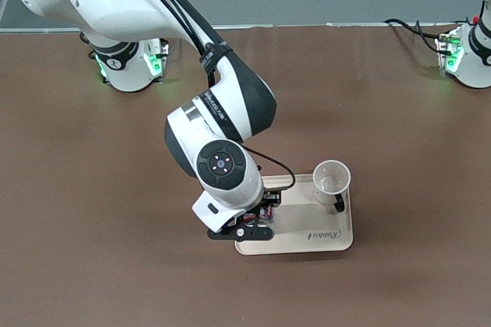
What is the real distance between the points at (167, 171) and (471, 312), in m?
0.884
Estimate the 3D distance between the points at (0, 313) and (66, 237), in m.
0.237
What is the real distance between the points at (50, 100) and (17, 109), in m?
0.098
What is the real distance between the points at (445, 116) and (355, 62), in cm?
31.6
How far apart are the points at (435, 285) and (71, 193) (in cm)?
100.5
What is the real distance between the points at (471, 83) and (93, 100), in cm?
112.5
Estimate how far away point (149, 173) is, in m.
1.186
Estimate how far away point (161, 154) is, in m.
1.212
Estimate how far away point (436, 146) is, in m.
1.202
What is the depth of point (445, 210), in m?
1.130
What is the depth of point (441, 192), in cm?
114.5
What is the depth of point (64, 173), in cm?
119.3
